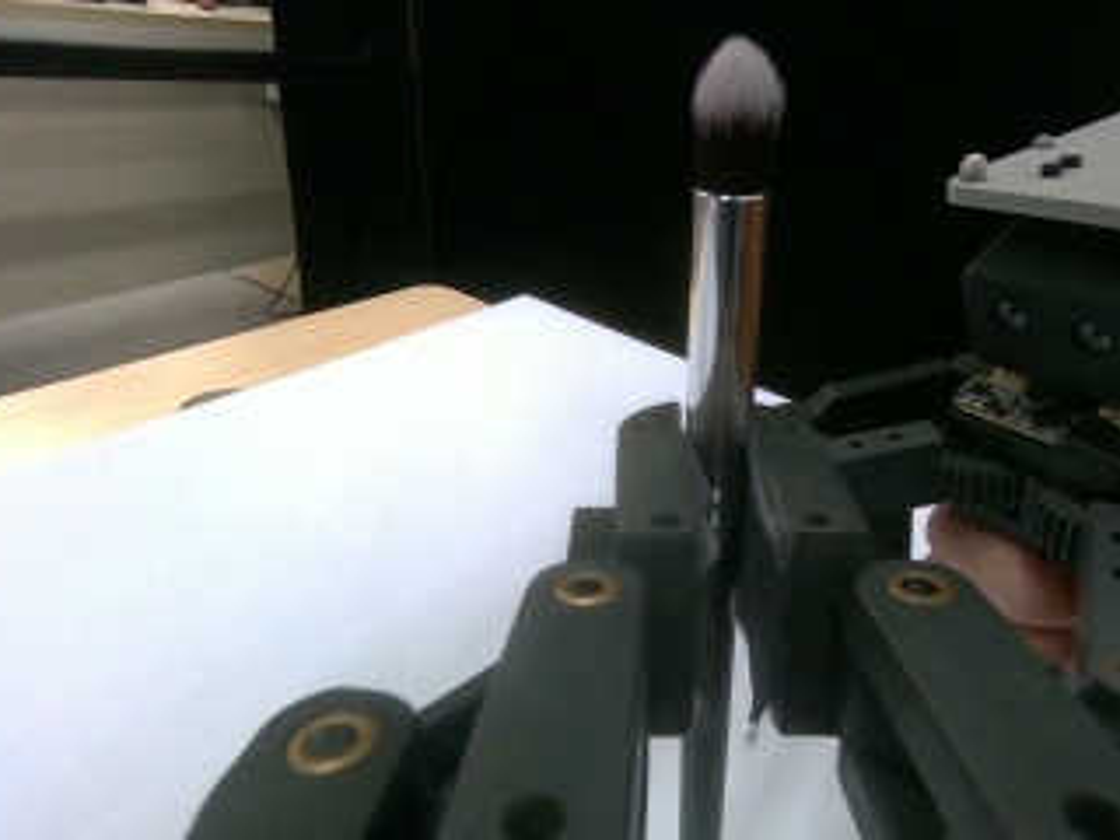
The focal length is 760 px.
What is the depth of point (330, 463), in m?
0.378
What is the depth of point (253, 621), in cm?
28.5
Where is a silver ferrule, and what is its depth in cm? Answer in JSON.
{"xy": [726, 215], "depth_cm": 8.0}
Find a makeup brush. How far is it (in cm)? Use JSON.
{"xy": [736, 92], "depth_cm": 7.6}
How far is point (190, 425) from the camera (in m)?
0.387
